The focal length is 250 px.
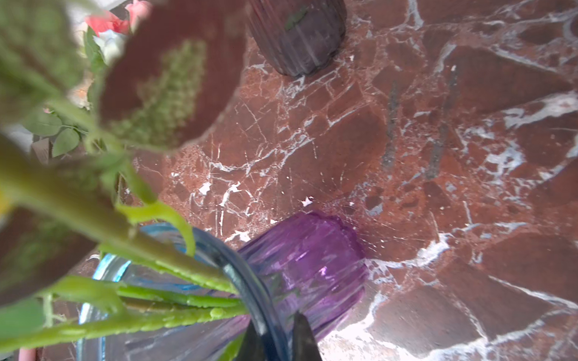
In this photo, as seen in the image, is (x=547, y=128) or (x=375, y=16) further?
(x=375, y=16)

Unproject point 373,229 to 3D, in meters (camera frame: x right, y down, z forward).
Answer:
(0.088, 0.049, 0.275)

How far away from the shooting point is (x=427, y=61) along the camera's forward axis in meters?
0.271

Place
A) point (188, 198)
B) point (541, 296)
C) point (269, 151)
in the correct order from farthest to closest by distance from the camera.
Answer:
point (188, 198) → point (269, 151) → point (541, 296)

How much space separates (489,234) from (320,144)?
17.8 cm

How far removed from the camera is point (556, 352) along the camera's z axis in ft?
0.706

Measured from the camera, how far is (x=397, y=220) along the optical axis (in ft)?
0.877

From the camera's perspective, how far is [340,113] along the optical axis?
0.987ft

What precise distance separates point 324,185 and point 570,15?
25.2 centimetres

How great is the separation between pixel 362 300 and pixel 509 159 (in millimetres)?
184

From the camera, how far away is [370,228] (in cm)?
27.6

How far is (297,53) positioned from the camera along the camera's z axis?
27.4cm

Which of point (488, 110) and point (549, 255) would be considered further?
point (488, 110)

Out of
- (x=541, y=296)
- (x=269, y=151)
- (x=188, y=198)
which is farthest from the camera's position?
(x=188, y=198)

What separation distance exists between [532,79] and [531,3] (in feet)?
0.220

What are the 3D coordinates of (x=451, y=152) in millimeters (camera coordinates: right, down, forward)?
(156, -25, 256)

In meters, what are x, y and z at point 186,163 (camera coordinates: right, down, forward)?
(-0.160, -0.024, 0.386)

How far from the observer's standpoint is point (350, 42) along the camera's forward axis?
1.001ft

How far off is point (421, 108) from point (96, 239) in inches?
11.38

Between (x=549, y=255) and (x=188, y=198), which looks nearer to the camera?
(x=549, y=255)

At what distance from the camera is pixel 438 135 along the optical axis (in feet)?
0.856

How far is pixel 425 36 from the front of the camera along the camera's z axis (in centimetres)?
27.4

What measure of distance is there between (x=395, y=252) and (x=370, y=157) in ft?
0.314
